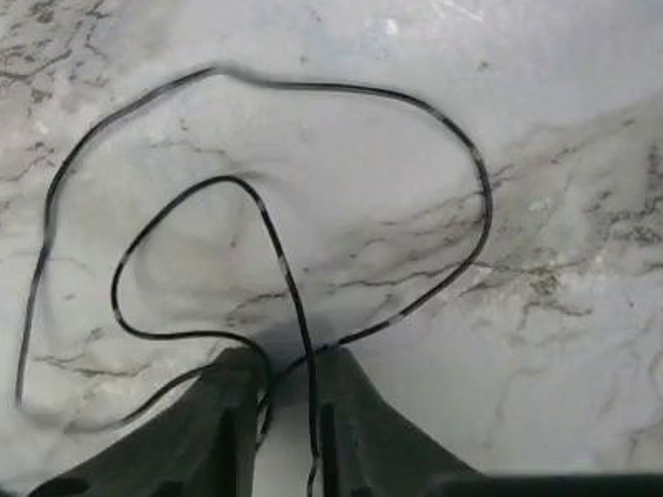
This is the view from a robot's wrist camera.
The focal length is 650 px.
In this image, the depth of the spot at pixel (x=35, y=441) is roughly sixteen centimetres.
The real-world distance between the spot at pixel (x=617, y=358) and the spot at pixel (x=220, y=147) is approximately ten centimetres.
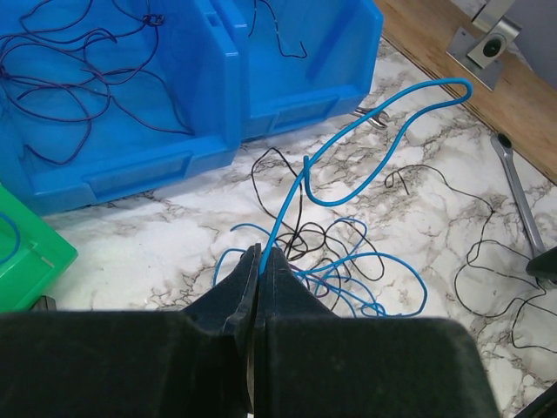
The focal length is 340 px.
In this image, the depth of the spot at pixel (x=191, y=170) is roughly twenty-seven centimetres.
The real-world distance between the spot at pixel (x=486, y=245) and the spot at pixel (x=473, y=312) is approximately nine centimetres.
